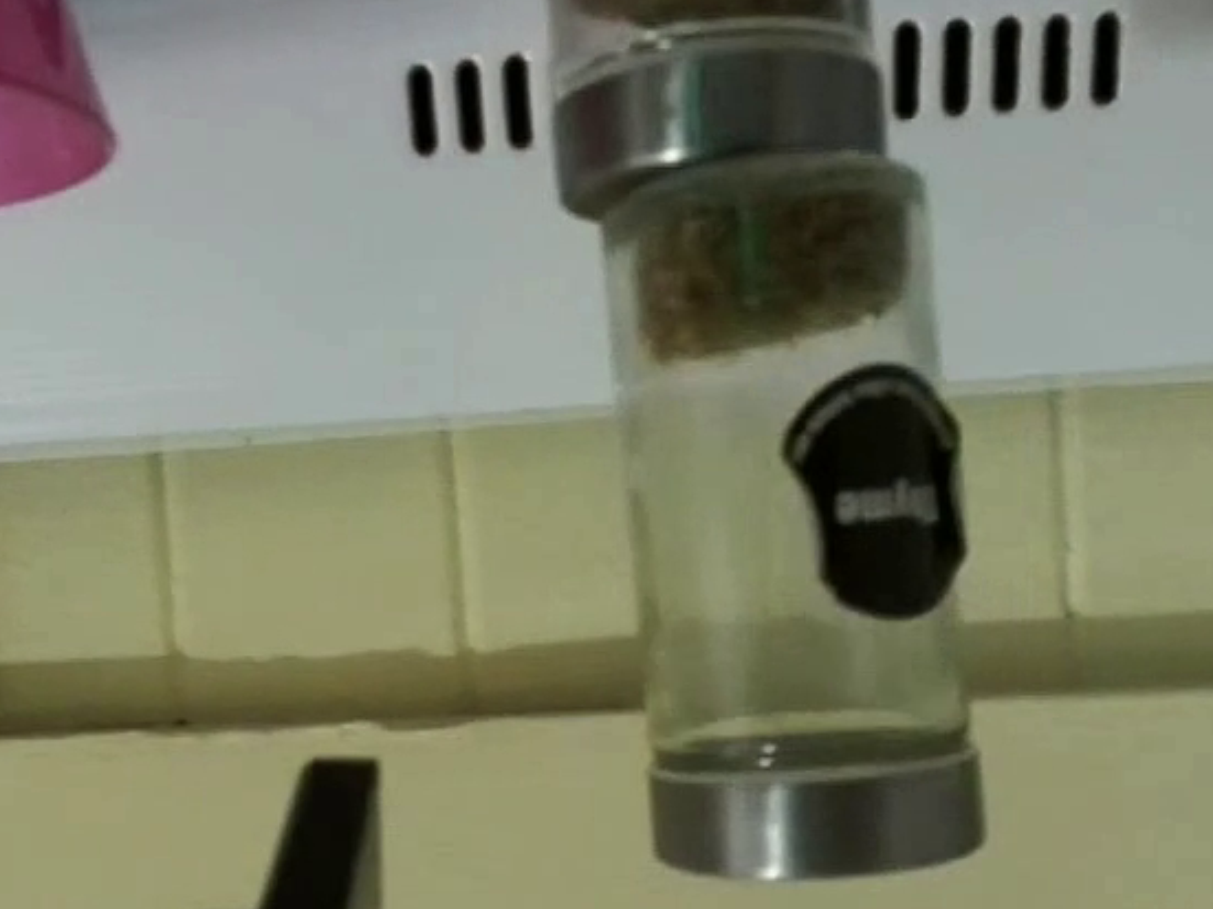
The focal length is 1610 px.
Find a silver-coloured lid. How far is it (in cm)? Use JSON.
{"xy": [747, 824], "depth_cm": 21.2}
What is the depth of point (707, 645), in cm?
21.7
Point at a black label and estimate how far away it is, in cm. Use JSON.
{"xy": [875, 428], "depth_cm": 21.0}
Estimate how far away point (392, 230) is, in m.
0.38
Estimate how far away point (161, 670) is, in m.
0.46
